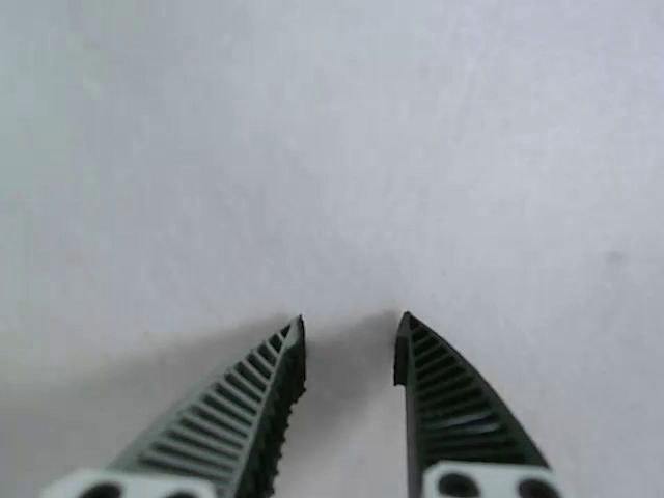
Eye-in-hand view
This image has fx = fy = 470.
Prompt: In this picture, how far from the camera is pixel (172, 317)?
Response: Roughly 0.132 m

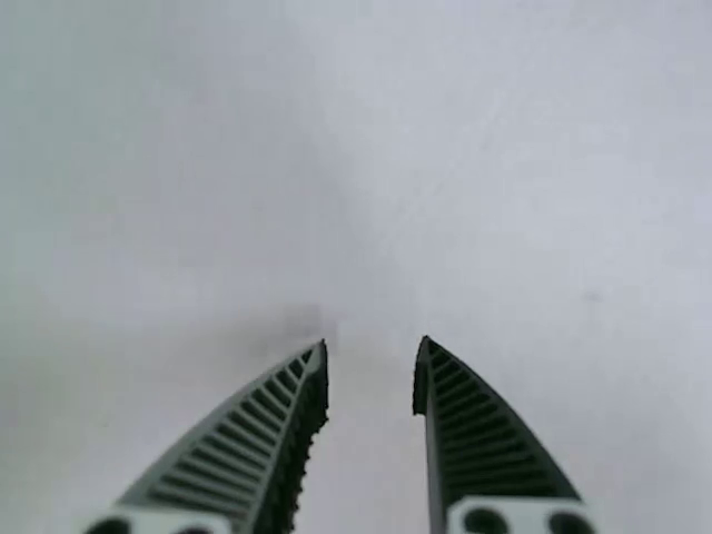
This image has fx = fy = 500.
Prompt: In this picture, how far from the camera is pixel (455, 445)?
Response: Roughly 0.093 m

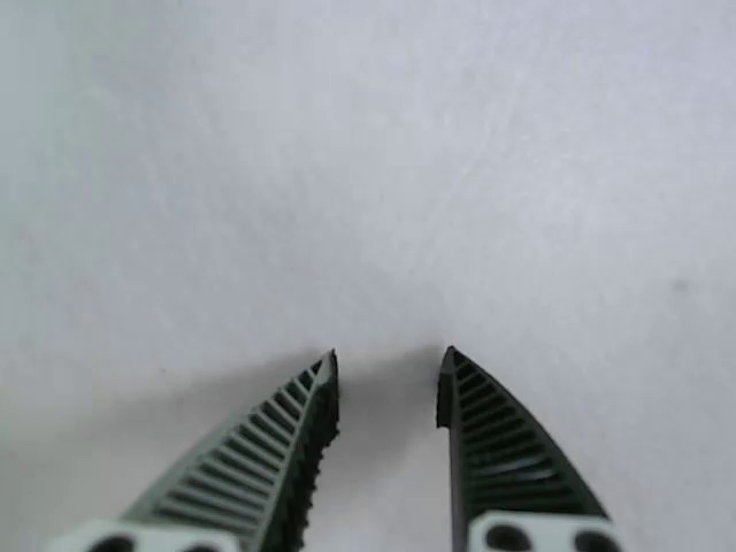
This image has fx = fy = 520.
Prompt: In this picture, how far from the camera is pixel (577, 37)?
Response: Roughly 0.138 m

